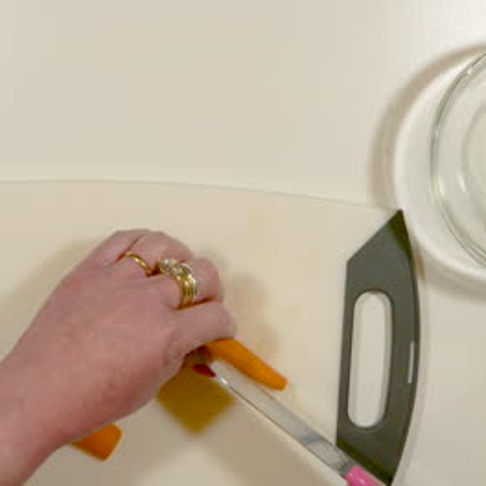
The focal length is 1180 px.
<question>From this vantage point, how far off is the gold ring @ (181, 278)?</question>
<answer>67.9 cm.</answer>
<question>Estimate how far from the lens the surface at (41, 275) is.</question>
<answer>75.5 cm.</answer>
<question>Report the depth value at the orange carrot @ (247, 361).</question>
<answer>71.5 cm.</answer>
